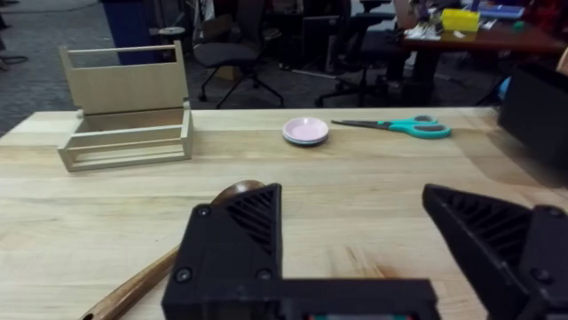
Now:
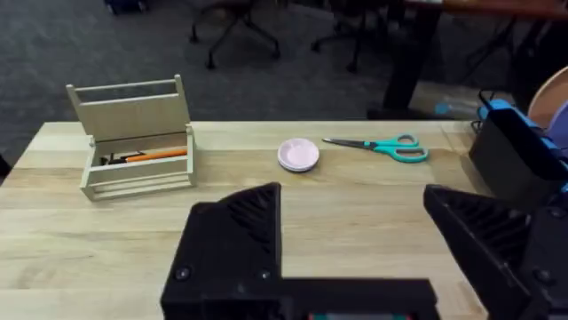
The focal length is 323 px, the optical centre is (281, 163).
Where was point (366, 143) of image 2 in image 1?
[380, 122]
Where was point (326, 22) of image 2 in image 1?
[328, 82]
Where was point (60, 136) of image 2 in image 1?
[49, 121]
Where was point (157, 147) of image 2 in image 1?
[151, 121]
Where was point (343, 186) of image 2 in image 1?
[357, 157]
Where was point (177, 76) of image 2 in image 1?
[177, 41]
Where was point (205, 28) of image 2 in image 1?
[214, 88]
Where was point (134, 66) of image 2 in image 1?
hidden
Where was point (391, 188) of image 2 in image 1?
[413, 159]
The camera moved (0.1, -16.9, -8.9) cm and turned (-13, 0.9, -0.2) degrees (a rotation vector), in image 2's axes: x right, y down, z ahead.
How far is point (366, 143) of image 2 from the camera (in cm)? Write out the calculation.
Match in image 1: (380, 122)
Lens distortion: small
With the camera's turn undone = (380, 122) rotated by (13, -0.9, 0.2) degrees = (380, 45)
Shift in y = 45 - 143 = -98 px
Pixels from centre = 45 - 163 = -118 px
Depth = (focal length * move down - pixels from centre * move ahead) / shift = (323 * (-16.9) - (-118) * (-8.9)) / (-98) = (-5458.7 - 1050.2) / (-98) = -6508.9 / (-98) = 66.4 cm
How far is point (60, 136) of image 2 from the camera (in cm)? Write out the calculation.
Match in image 1: (49, 121)
Lens distortion: small
With the camera's turn undone = (49, 121) rotated by (13, -0.9, 0.2) degrees = (27, 41)
Shift in y = 41 - 136 = -95 px
Pixels from centre = 41 - 163 = -122 px
Depth = (focal length * move down - pixels from centre * move ahead) / shift = (323 * (-16.9) - (-122) * (-8.9)) / (-95) = (-5458.7 - 1085.8) / (-95) = -6544.5 / (-95) = 68.9 cm
